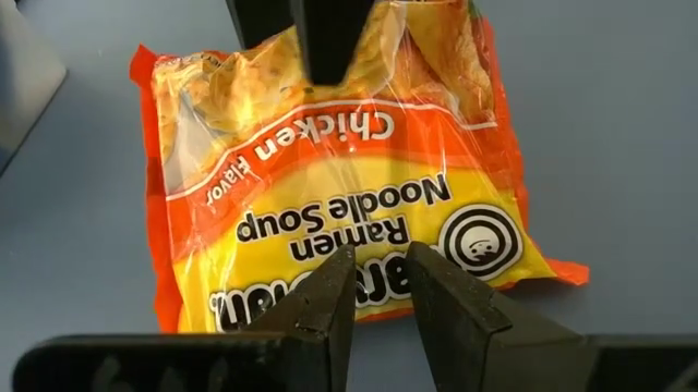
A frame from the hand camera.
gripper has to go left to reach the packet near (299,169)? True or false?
True.

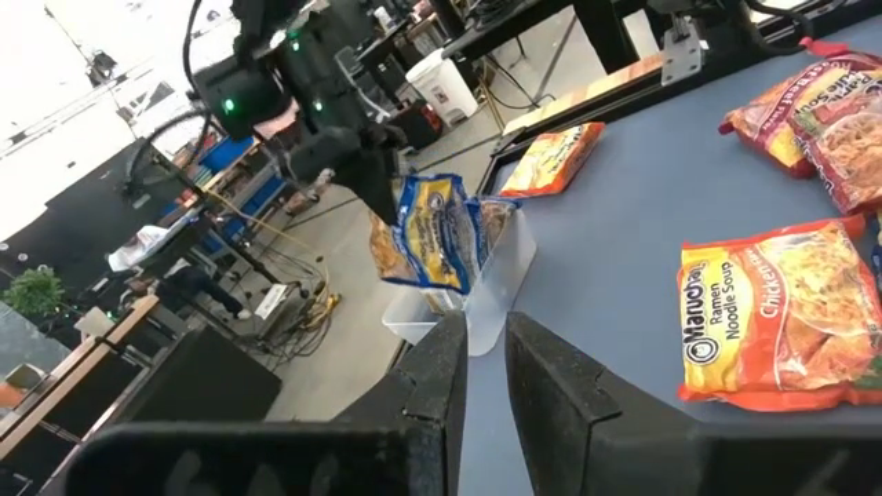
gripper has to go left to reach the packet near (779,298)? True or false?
False.

